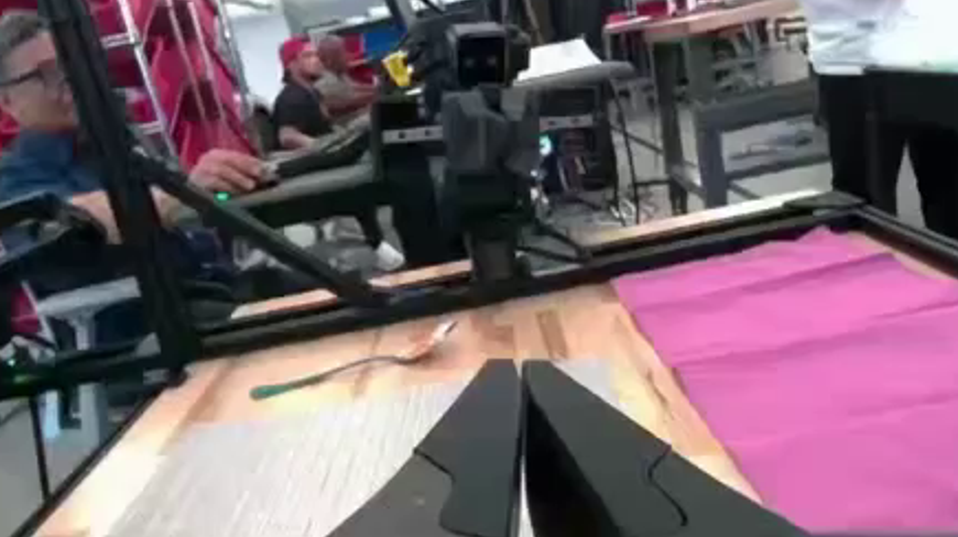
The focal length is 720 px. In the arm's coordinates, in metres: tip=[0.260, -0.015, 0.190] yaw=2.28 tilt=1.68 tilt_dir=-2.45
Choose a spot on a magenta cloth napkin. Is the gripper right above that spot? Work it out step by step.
Magenta cloth napkin: at (868, 379)
Going straight down, the gripper lands: below the picture
Gap right in the picture ≈ 0.222 m
Gap up in the picture ≈ 0.322 m
Picture right, in the arm's axes = (cos(yaw), sin(yaw)) = (cos(2.28), sin(2.28)) = (-0.651, 0.759)
Picture up, in the arm's axes = (-sin(yaw), cos(yaw)) = (-0.759, -0.651)
Move = gap right · picture right + gap up · picture up = 0.222 · (-0.651, 0.759) + 0.322 · (-0.759, -0.651) = (-0.389, -0.041) m
Goal = tip + move = (0.260, -0.015) + (-0.389, -0.041) = (-0.129, -0.056) m
Length of the move = √((-0.389)² + (-0.041)²) = 0.391 m
Lined up (within 0.02 m)? 0.391 ≥ 0.02, so no
